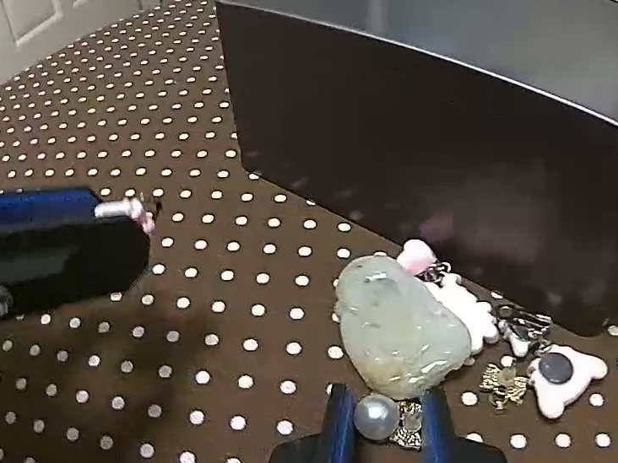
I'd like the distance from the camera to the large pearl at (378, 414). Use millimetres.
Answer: 120
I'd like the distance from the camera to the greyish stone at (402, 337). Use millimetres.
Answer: 132
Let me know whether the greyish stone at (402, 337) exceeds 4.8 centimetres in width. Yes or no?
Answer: No
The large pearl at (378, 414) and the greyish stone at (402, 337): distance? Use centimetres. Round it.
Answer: 2
